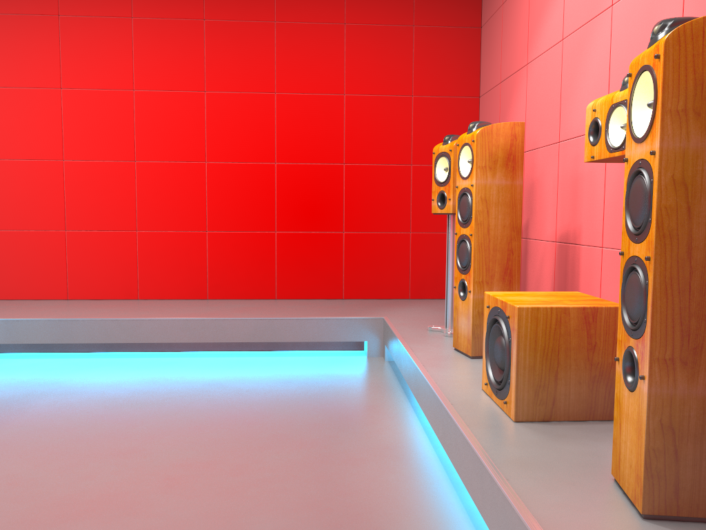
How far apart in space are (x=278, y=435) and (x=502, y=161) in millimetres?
1489

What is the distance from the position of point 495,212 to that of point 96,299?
3.09m

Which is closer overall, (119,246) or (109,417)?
(109,417)

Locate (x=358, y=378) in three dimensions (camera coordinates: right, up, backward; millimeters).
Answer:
(32, -614, -3308)

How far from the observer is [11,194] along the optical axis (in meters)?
4.34

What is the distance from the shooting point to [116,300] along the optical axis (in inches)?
174

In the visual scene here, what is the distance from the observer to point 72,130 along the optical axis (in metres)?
4.34

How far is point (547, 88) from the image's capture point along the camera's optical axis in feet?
10.6

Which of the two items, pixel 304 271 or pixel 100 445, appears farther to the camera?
pixel 304 271

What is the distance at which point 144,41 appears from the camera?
432 cm

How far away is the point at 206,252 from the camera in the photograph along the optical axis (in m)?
4.47

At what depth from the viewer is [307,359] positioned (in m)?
3.74

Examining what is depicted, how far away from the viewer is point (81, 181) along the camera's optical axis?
437cm

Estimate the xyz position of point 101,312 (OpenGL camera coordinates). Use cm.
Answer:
(-160, -30, -390)

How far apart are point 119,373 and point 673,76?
10.1 ft

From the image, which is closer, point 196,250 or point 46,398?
point 46,398

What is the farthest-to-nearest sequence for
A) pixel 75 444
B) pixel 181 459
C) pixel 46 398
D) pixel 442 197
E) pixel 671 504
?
pixel 442 197 > pixel 46 398 > pixel 75 444 > pixel 181 459 > pixel 671 504

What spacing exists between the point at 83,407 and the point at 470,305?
1.81 meters

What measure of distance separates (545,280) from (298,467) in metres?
1.75

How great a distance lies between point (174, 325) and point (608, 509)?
2890 mm

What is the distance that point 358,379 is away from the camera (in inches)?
129

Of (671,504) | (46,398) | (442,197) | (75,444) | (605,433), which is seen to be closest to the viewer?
(671,504)

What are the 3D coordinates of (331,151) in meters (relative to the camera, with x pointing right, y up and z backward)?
(-0.15, 0.83, -4.47)
